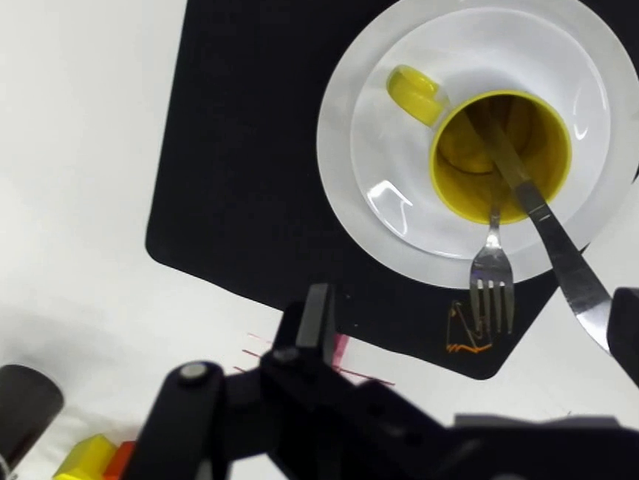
Please compute the straight-line distance between point x=366, y=202 and point x=465, y=32.
(A) 14.5 centimeters (B) 10.3 centimeters
A
What's the depth of point x=465, y=32 in this frame?
(A) 34.6 centimeters (B) 300.1 centimeters (C) 146.0 centimeters (D) 71.0 centimeters
A
Which has the lower depth value, point x=70, y=221 or point x=37, y=418?
(A) point x=70, y=221 (B) point x=37, y=418
A
Measure point x=4, y=281 to point x=37, y=418, straight line.
(A) 16.4 centimeters (B) 4.6 centimeters (C) 8.7 centimeters
A
Does point x=4, y=281 sit beyond the 80 centimeters mark from the camera?
(A) Yes (B) No
B
Give me the direct distance from point x=526, y=235 to point x=70, y=221.
(A) 42.5 centimeters (B) 20.2 centimeters (C) 189.4 centimeters (D) 89.8 centimeters
A
